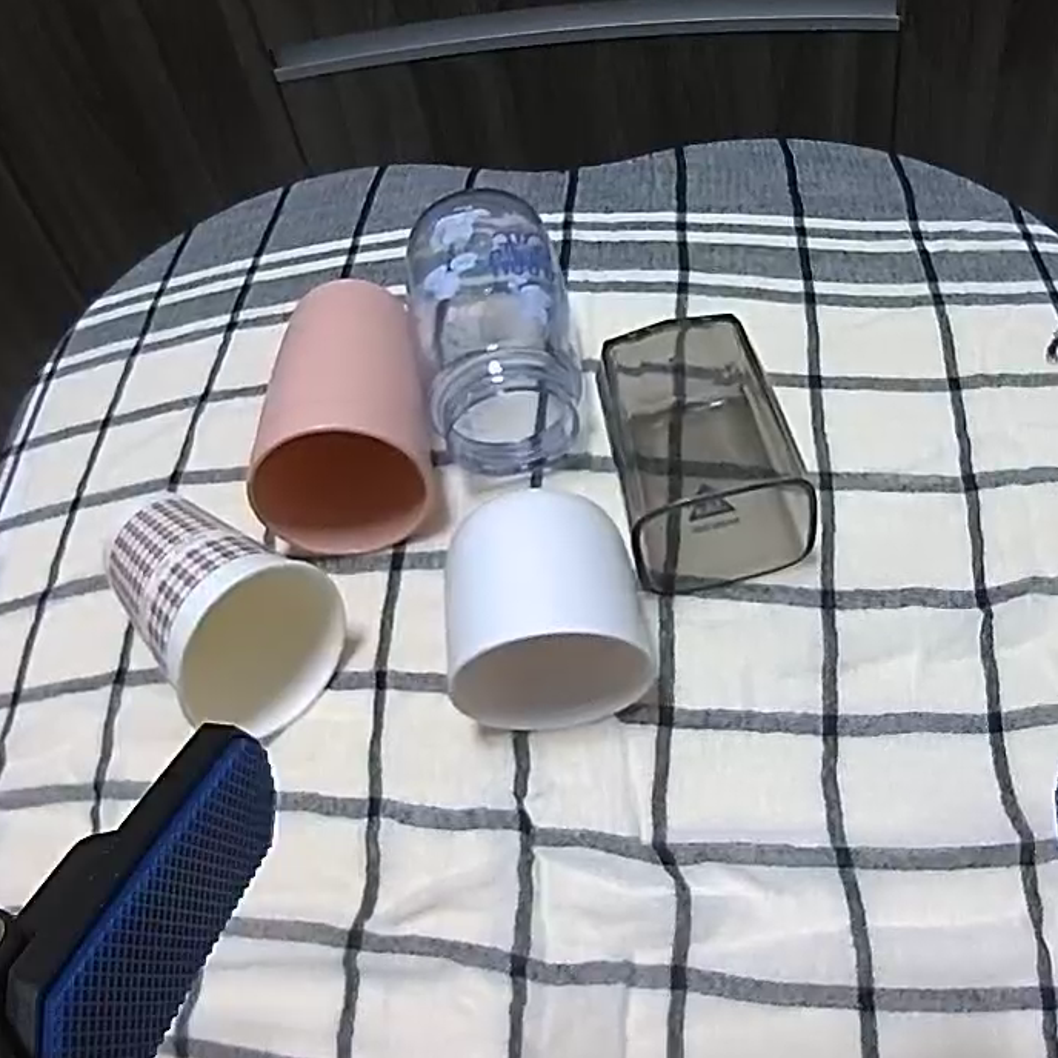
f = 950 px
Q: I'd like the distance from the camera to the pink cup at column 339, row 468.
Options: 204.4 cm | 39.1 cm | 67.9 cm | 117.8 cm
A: 39.1 cm
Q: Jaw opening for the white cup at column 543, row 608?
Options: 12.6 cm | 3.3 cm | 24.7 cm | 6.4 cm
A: 6.4 cm
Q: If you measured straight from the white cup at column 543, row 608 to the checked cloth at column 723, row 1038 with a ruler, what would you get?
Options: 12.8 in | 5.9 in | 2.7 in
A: 5.9 in
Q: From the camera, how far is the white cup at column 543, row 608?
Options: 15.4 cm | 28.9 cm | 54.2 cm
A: 28.9 cm
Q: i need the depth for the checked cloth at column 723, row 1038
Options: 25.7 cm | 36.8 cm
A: 25.7 cm
